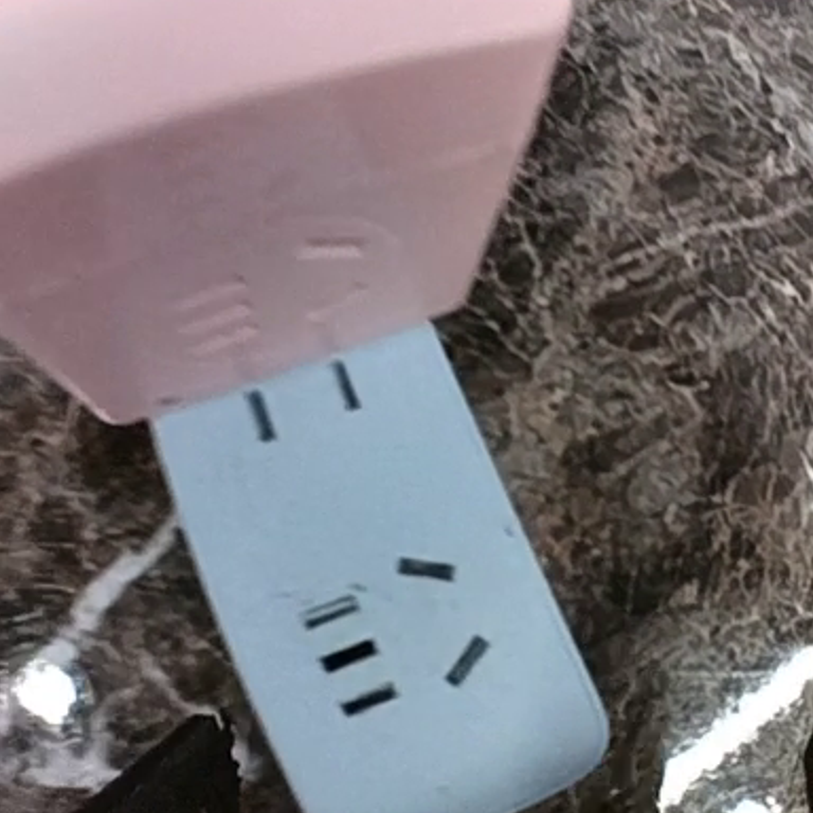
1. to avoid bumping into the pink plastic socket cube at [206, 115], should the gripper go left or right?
right
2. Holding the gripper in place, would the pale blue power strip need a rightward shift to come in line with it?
yes
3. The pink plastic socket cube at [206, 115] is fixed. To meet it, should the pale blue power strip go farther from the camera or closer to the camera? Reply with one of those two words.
closer
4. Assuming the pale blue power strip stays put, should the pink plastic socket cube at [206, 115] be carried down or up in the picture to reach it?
down
